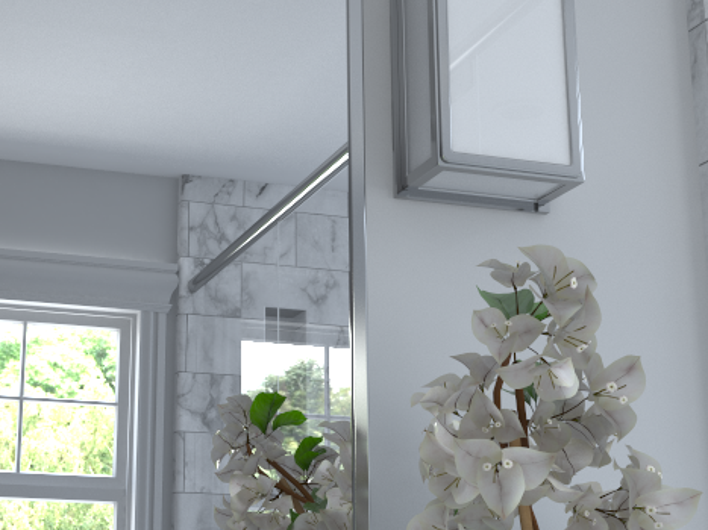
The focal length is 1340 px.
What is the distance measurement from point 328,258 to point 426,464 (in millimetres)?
334

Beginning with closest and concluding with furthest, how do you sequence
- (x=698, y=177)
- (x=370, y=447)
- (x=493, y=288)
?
(x=370, y=447) → (x=493, y=288) → (x=698, y=177)

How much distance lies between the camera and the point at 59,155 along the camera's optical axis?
124 cm

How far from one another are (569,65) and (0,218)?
23.5 inches

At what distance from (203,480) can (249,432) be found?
0.21ft

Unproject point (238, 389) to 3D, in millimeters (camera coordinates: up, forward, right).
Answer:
(-117, 1255, -108)

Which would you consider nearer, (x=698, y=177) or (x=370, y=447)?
(x=370, y=447)

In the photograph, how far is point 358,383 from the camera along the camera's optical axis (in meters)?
1.30

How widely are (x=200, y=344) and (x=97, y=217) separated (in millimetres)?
154

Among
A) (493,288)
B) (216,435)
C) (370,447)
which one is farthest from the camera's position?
(493,288)

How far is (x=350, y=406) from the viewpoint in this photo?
4.25ft

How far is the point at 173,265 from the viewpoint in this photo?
1261 mm

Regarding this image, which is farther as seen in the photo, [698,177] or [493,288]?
[698,177]

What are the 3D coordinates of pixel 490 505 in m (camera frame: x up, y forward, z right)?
(-0.17, 0.98, 0.10)

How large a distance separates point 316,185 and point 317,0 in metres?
0.20

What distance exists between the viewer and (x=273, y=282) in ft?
4.25

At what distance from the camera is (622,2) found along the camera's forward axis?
157 centimetres

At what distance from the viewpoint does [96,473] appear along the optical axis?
1.18 m

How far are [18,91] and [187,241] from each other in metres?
0.21

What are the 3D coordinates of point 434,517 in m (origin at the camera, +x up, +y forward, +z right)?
(-0.20, 1.08, 0.06)

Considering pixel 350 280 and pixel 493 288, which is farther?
pixel 493 288

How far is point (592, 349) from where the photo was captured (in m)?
1.01

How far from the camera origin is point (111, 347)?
1218mm
